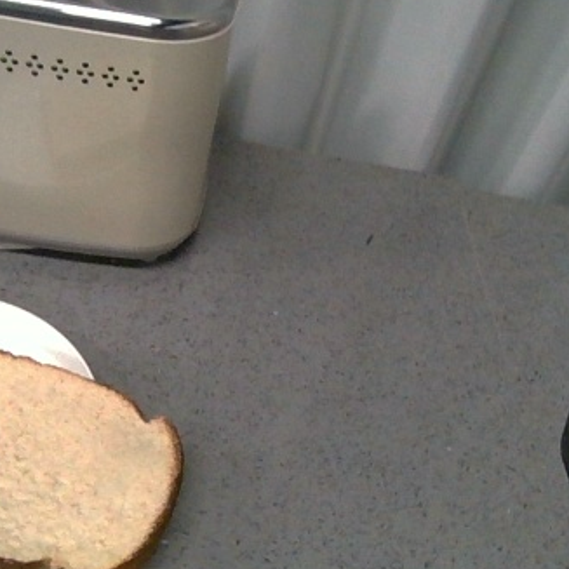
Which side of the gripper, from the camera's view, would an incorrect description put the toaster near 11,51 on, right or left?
right

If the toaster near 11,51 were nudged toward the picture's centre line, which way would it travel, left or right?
right

